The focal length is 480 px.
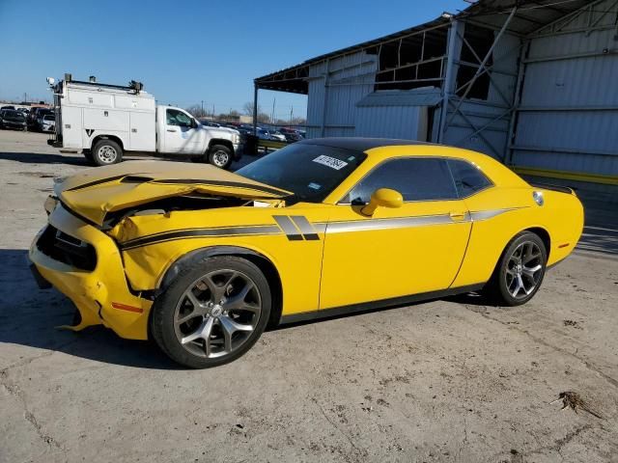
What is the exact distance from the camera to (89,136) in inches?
538

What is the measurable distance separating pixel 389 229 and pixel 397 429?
1.43 metres

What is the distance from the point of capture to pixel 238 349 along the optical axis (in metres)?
3.06

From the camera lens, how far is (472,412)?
2777 millimetres

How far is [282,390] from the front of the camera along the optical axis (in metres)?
2.85

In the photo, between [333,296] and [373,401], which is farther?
[333,296]

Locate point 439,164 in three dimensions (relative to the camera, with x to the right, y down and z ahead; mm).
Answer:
(1105, -567, 4027)

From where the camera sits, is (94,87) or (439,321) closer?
(439,321)

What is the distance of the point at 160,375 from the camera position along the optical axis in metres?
2.88

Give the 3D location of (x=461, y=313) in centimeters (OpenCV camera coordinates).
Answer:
(137, 74, 428)

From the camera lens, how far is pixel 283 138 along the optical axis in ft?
126

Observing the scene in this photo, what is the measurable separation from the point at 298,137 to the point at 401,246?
35.7 metres

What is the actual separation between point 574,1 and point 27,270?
16308mm

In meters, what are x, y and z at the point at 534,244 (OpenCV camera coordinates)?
(2.13, 0.12, 4.50)

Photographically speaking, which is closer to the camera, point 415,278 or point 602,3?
point 415,278

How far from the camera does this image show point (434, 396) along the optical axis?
2906mm

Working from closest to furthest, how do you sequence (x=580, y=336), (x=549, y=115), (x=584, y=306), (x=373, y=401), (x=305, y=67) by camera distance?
(x=373, y=401) → (x=580, y=336) → (x=584, y=306) → (x=549, y=115) → (x=305, y=67)

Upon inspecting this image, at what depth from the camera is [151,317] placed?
2766mm

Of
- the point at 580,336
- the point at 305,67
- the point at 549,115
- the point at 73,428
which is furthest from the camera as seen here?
the point at 305,67

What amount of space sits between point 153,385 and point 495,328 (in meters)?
2.77

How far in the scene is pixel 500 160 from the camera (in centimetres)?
1781

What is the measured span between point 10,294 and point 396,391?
3.14 metres

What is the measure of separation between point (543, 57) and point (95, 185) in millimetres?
17444
